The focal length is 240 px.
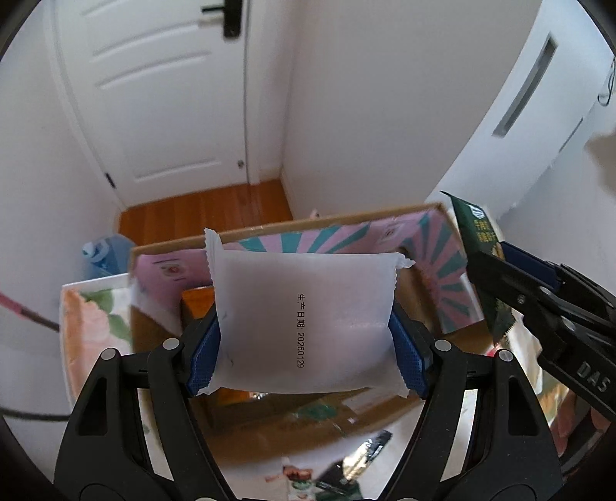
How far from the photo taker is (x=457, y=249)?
21.9cm

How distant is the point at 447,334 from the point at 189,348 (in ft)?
0.933

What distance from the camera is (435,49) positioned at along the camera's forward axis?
0.225 m

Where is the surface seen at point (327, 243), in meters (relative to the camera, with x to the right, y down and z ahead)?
(0.019, 0.008, 0.227)

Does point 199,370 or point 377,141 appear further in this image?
point 377,141

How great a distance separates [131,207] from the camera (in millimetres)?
1092

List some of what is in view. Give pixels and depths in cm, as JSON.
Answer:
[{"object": "cardboard box", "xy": [308, 227], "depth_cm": 19.9}, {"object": "white packet", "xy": [304, 312], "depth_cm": 9.4}]

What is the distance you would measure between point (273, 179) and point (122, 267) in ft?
3.120

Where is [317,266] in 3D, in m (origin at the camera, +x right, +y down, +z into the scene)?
(0.004, 0.013, 0.094)

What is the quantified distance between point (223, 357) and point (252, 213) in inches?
45.18

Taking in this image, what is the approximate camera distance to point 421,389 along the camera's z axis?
61 mm

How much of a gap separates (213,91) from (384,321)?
0.989 meters

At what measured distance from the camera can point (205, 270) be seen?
0.202 metres

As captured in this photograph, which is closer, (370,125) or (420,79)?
(420,79)

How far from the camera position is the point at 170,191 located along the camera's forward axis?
1.131 m

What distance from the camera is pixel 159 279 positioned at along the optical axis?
18.5cm

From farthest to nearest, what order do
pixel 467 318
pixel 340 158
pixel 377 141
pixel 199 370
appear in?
pixel 340 158 → pixel 377 141 → pixel 467 318 → pixel 199 370

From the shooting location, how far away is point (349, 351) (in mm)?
96
